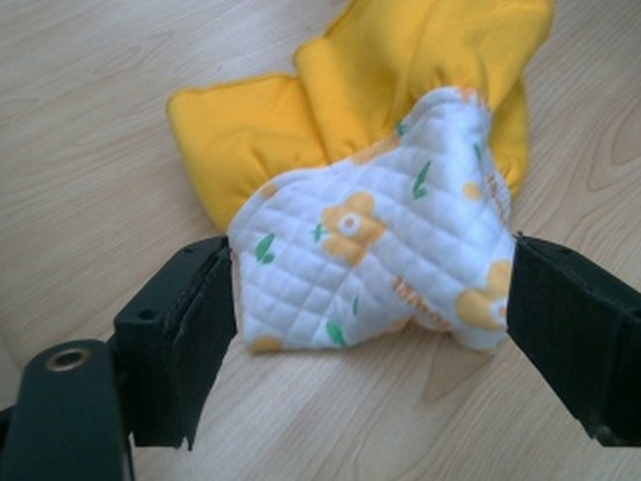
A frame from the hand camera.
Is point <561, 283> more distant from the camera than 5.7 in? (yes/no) No.
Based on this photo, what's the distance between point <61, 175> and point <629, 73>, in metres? Roughly 0.363 m.
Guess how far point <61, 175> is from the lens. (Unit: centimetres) I'd estimate 23.7 cm.
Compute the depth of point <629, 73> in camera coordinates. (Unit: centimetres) Approximately 28.8 cm.
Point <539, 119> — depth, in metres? Depth: 0.266 m.
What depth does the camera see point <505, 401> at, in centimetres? The depth is 18.2 cm.
